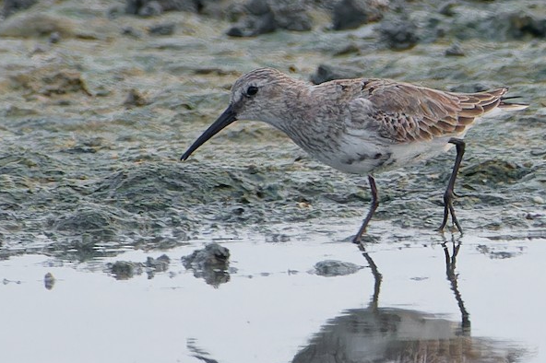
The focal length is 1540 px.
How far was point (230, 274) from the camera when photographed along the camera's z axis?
754 centimetres

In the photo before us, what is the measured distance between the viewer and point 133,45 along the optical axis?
12.3m

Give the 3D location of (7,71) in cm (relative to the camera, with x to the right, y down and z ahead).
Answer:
(-197, -82, 1138)

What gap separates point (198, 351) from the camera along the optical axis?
628cm

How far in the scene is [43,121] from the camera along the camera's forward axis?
10392mm

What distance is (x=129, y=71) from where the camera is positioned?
11.6m

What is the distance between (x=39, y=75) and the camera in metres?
11.2

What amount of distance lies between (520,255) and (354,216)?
1236mm

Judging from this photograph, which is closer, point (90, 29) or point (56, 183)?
point (56, 183)

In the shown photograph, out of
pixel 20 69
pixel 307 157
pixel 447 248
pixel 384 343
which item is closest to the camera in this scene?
pixel 384 343

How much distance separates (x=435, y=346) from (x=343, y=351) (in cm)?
38

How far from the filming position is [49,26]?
12700 millimetres

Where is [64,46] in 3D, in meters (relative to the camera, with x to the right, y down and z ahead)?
(-1.68, -1.09, 12.37)

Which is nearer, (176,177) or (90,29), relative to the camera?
(176,177)

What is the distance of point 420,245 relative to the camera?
822cm

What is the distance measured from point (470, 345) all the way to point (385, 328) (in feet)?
1.50

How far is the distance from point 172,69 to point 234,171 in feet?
8.50

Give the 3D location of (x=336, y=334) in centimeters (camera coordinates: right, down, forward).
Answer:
(27, 65, 654)

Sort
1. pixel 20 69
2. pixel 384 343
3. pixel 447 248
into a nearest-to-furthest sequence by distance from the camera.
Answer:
pixel 384 343 < pixel 447 248 < pixel 20 69

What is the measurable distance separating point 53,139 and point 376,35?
316cm

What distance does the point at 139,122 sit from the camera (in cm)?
1043

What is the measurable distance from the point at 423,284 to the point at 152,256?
1.44 meters
